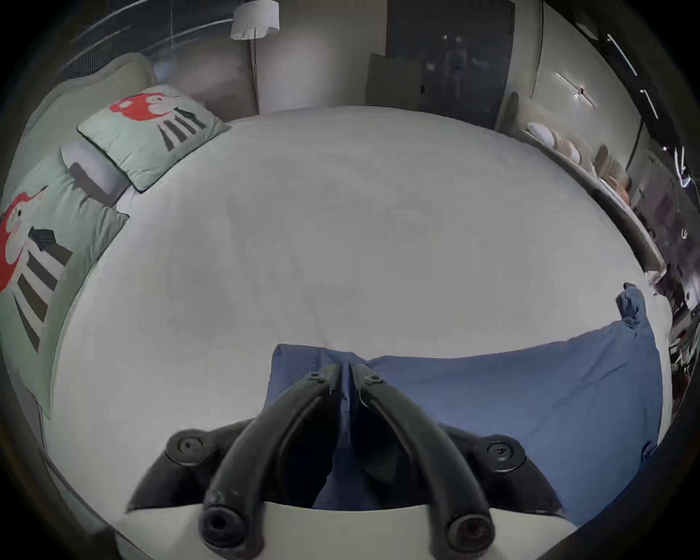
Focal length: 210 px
the surface at x=273, y=266 camera depth = 157 mm
more distant: the surface at x=266, y=345 or the surface at x=404, y=419 = the surface at x=266, y=345
distance from camera to the surface at x=335, y=158 = 283 mm
nearest to cam (the surface at x=252, y=368|the surface at x=292, y=218) = the surface at x=252, y=368
the surface at x=420, y=354 depth estimate = 120 mm
